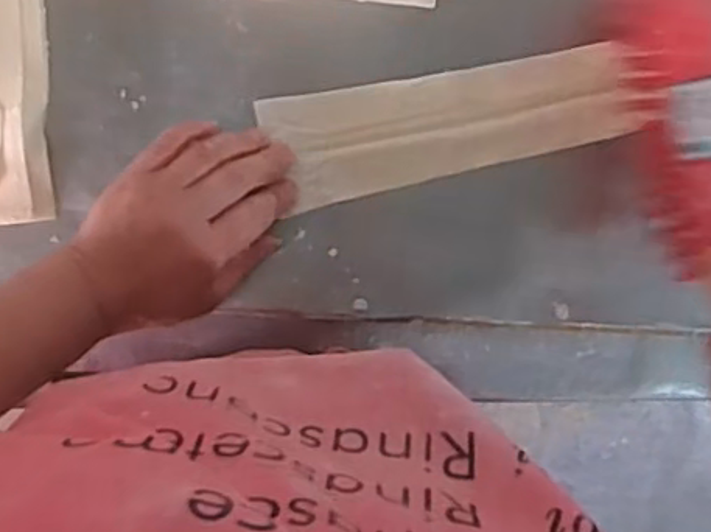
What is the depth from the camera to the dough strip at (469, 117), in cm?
52.6
